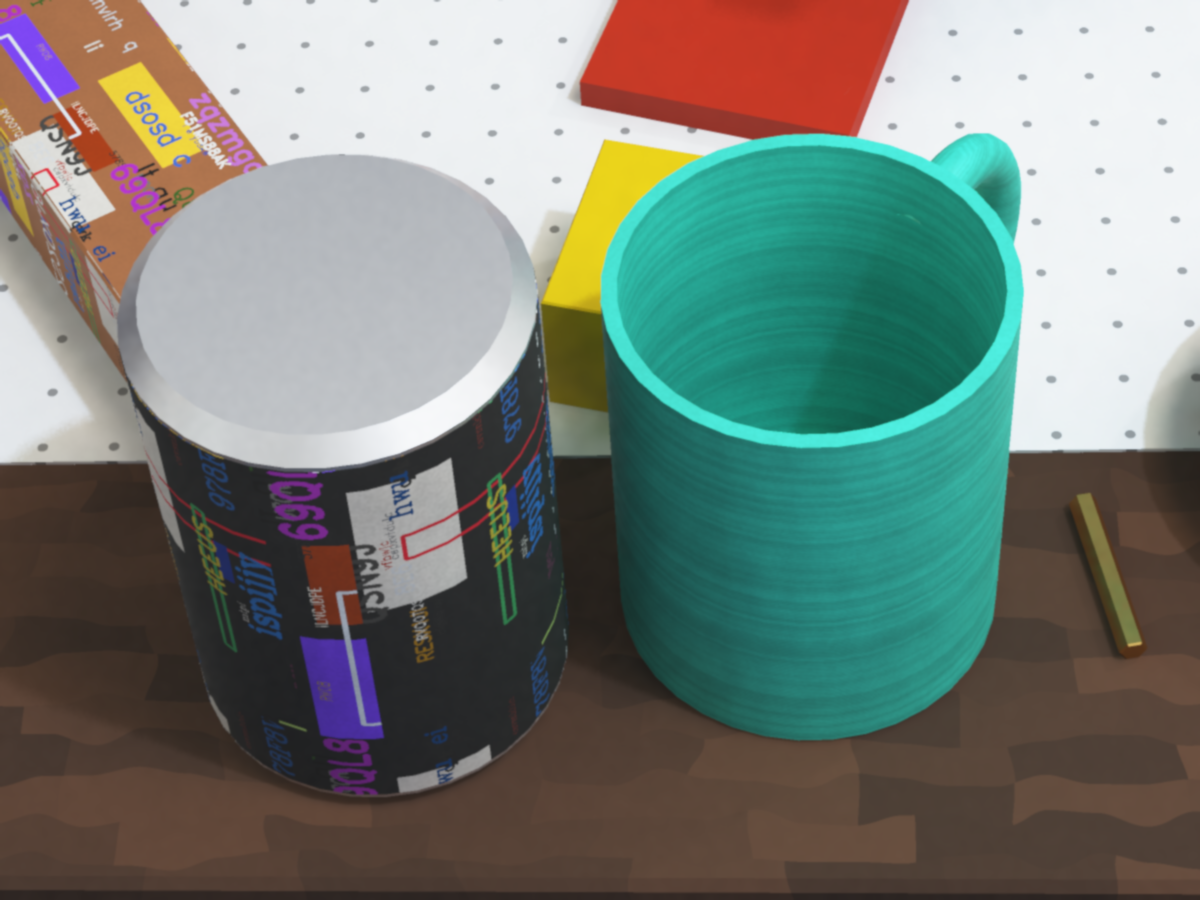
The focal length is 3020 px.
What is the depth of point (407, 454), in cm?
51.0
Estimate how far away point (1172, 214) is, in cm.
67.8
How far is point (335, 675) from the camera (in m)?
0.555
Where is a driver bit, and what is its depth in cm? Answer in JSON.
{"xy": [1108, 576], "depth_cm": 61.1}
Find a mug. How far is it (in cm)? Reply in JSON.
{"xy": [814, 341], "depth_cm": 61.3}
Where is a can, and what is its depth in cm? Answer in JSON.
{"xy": [354, 467], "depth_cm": 50.9}
